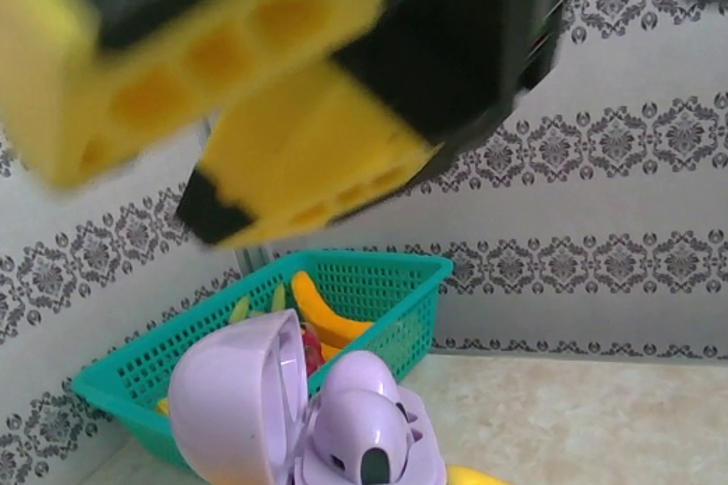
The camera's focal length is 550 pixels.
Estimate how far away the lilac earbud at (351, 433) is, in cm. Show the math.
Actual size: about 1.3 cm
Edges: (316, 421), (406, 452)
Apparent size = sqrt((406 - 316)^2 + (452 - 421)^2) = 95 px
Depth = focal length * actual size / apparent size = 550 * 1.3 / 95 = 7.5 cm
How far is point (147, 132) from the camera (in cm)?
8.1
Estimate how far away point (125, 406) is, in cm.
47.1
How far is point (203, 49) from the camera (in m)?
0.07
